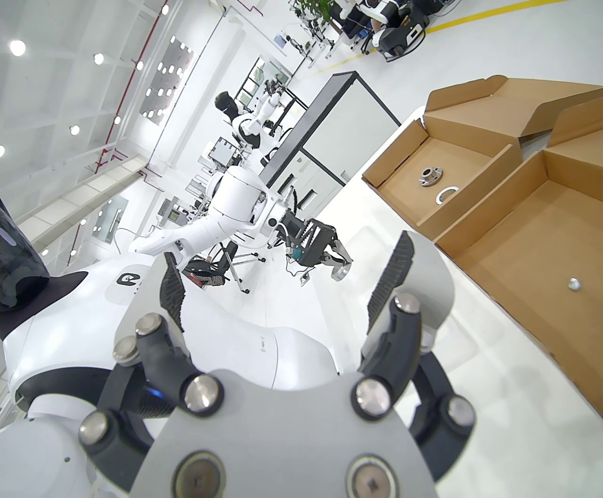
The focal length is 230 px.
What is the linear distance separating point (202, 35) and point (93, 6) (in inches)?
80.76

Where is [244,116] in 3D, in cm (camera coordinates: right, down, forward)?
(-39.0, -108.9, 194.1)

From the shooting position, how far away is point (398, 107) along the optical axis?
86.07 inches

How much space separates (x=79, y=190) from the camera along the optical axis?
4.866 meters

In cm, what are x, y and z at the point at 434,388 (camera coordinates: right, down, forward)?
(4.7, 4.7, 6.9)

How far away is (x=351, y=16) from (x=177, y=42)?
4.274 m

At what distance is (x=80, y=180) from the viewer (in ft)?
17.212

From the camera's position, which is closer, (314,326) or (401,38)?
(314,326)

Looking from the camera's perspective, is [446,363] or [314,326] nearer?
[446,363]

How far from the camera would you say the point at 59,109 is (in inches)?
157.58

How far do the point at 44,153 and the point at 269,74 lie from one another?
4.843 metres

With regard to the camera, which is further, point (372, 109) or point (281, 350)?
point (372, 109)

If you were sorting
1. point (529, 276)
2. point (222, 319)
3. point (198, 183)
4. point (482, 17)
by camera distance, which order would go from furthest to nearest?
point (198, 183), point (482, 17), point (222, 319), point (529, 276)

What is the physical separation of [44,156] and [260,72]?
4722mm

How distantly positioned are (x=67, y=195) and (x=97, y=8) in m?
3.621

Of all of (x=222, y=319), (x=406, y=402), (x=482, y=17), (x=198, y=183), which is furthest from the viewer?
(x=198, y=183)

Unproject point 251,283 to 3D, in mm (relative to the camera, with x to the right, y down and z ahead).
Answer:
(-596, 646, 3530)

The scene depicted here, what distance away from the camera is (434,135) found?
0.606m

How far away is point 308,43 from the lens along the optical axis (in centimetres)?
426.2

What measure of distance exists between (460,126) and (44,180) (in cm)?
661.4

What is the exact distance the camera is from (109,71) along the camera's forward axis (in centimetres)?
452.9

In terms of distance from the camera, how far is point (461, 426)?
5.6 centimetres

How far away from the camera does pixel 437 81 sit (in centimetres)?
187.2
